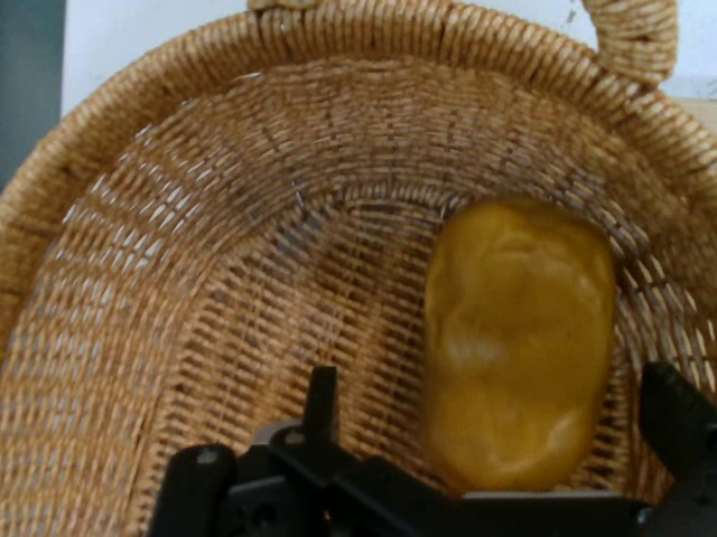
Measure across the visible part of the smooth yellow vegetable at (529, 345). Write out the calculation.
Actual size ≈ 5.2 cm
Edges: (425, 342), (612, 349)
Size in pixels = √((612 - 425)² + (349 - 342)²) = 187 px
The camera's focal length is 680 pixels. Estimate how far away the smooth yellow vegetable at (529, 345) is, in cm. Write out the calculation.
Distance from the camera = focal length · actual size / size in pixels = 680 · 5.2 / 187 = 18.9 cm
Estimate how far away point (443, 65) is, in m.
0.191
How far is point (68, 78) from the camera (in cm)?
32.7
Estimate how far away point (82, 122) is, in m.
0.203
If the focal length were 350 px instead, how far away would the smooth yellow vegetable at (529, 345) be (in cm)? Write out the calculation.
Distance from the camera = focal length · actual size / size in pixels = 350 · 5.2 / 187 = 9.7 cm
